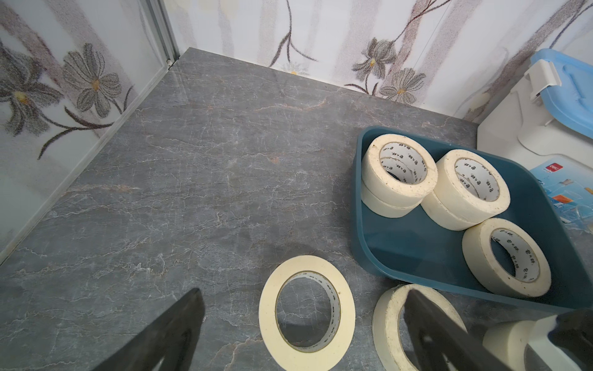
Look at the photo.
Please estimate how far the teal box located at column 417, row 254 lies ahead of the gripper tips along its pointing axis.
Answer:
19.2cm
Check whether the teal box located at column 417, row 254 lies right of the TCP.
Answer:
Yes
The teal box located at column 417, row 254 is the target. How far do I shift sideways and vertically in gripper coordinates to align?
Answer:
Right 19.0cm and down 16.3cm
